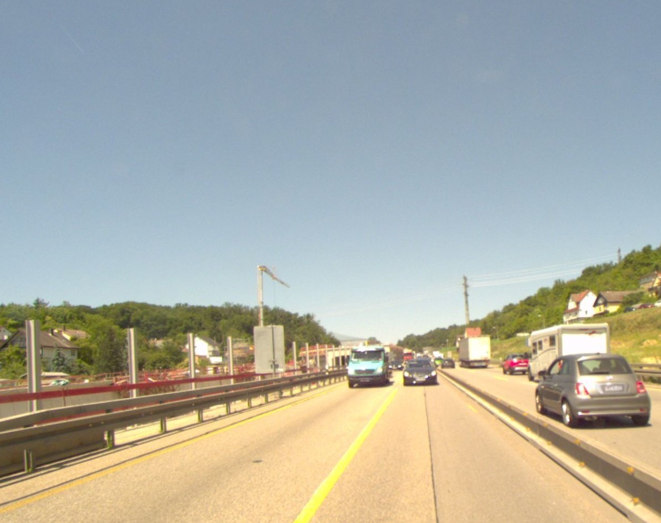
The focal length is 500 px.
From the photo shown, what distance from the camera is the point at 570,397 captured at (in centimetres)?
844

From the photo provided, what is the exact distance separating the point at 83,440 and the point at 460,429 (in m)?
7.09

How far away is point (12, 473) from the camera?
8037 millimetres

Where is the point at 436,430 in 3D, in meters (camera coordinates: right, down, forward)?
(2.35, 3.64, 10.30)

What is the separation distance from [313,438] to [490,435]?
3748mm

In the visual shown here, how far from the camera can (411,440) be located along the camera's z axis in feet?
30.7

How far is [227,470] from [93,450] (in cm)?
360

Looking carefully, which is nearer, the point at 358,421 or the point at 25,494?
the point at 25,494

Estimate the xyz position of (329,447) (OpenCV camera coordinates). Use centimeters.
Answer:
(1, 346, 907)

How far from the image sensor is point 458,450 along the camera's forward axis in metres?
7.97

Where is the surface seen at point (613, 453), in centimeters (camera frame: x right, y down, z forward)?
(446, 294, 685)

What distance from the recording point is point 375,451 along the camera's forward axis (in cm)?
838

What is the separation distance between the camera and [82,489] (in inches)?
283

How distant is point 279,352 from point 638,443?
16.4 m

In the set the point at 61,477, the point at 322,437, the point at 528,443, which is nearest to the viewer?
the point at 528,443

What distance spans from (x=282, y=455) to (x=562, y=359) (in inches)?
593

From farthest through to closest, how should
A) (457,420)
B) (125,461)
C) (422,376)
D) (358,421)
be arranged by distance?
1. (422,376)
2. (358,421)
3. (457,420)
4. (125,461)

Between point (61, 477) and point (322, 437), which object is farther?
point (322, 437)

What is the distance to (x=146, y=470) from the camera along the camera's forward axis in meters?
8.30

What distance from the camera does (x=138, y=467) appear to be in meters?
8.48

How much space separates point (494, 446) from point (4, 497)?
7.26m

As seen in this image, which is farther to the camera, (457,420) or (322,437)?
(457,420)

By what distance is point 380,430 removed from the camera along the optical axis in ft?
36.0
